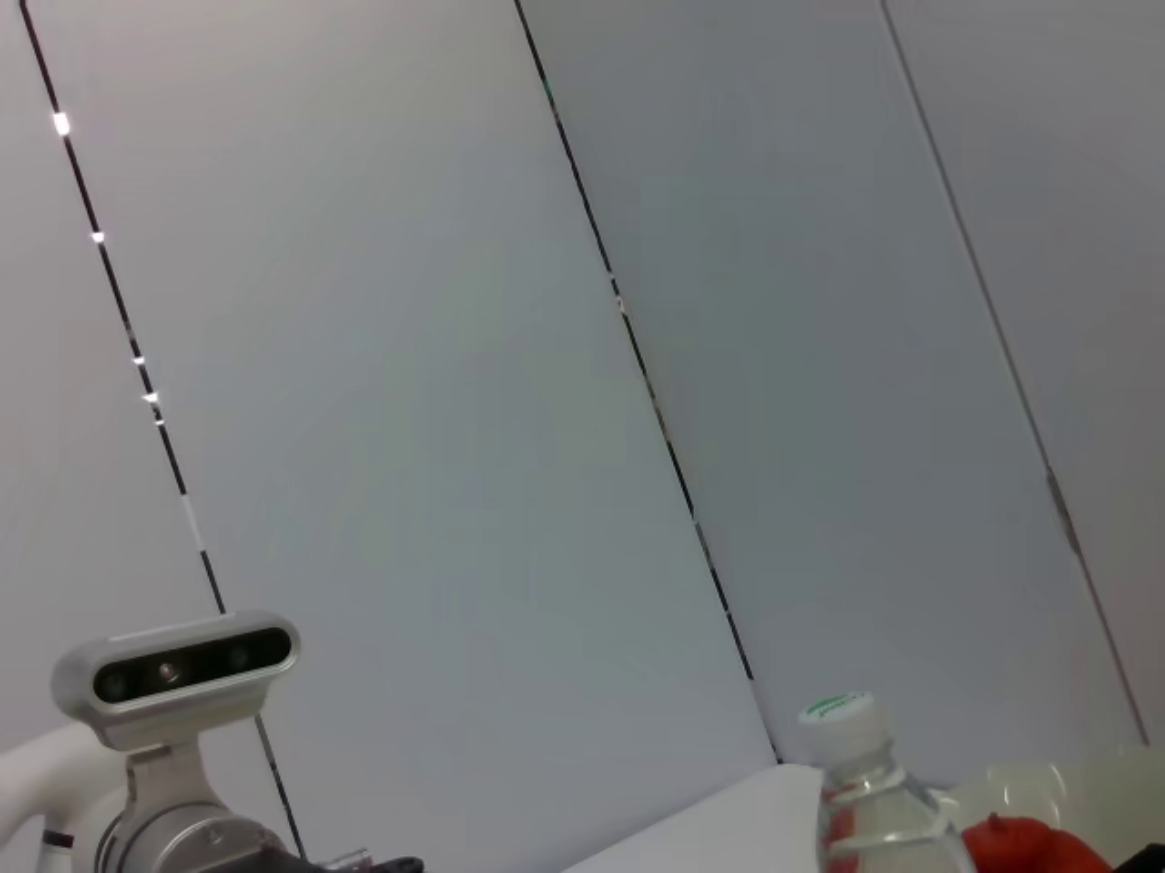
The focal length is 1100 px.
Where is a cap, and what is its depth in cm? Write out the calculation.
Location: (843, 728)
Endpoints: (807, 741), (882, 713)
Size in pixels = √((882 − 807)² + (741 − 713)²) = 80 px
Physical size ≈ 3.1 cm
Depth = focal length × physical size ÷ size in pixels = 1100 × 3.1 ÷ 80 = 42.6 cm
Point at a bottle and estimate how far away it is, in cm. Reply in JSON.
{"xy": [880, 822], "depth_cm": 41.4}
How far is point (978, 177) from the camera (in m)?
0.621
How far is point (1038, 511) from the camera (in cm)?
65.2
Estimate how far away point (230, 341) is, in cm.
88.9
